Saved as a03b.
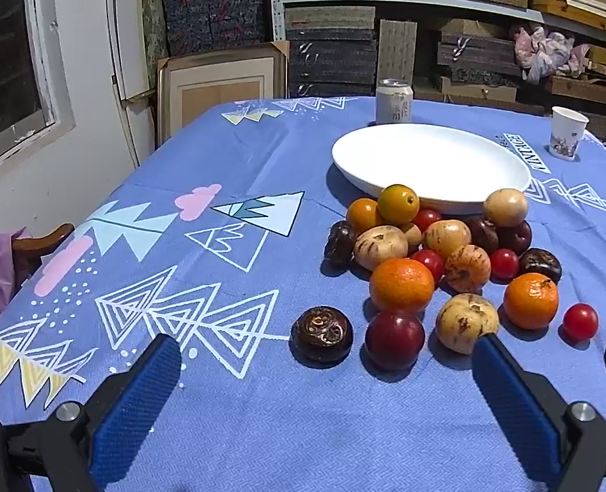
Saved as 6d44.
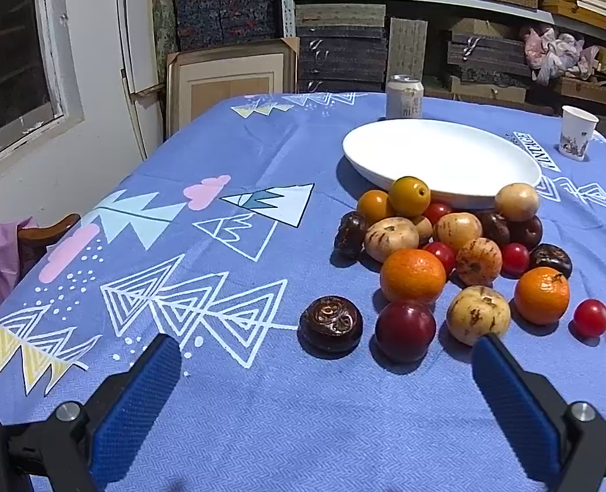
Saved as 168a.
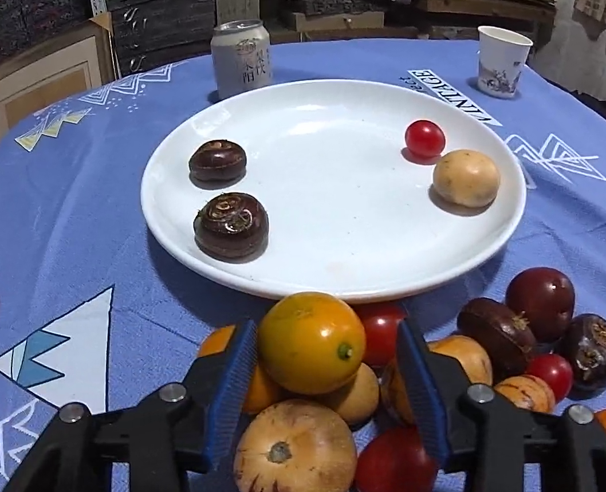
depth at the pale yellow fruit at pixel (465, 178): 20.0 centimeters.
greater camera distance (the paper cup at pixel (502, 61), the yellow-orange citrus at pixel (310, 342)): The paper cup.
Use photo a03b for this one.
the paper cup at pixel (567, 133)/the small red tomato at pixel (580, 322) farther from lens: The paper cup.
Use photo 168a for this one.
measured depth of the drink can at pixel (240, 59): 33.1 centimeters.
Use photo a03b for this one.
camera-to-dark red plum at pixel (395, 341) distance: 20.9 centimeters.
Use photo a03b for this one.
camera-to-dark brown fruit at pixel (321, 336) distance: 22.7 centimeters.
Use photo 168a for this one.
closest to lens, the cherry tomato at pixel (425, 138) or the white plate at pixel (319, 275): The white plate.
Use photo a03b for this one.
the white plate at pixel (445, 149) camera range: 49.4 centimeters.
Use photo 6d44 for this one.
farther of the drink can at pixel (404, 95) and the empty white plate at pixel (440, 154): The drink can.
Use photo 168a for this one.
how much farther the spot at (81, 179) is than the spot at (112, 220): 4.5 centimeters.
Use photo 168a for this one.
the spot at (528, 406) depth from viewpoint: 10.1 centimeters.
